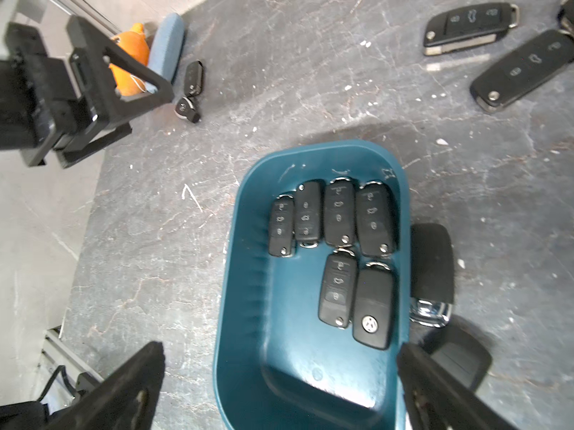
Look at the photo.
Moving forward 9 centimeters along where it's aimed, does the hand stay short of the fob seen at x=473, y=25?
Yes

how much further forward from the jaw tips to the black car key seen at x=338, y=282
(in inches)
It's 4.6 inches.

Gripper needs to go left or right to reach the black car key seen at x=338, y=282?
Should be right.

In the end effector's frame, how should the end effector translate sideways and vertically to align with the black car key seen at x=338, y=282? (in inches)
It's 2.0 inches to the right and 2.7 inches down.

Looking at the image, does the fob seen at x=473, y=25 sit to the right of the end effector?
Yes

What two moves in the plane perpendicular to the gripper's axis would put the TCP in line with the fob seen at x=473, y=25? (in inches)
The sideways and vertical offset from the gripper's axis to the fob seen at x=473, y=25 is 6.6 inches to the right and 5.2 inches up.

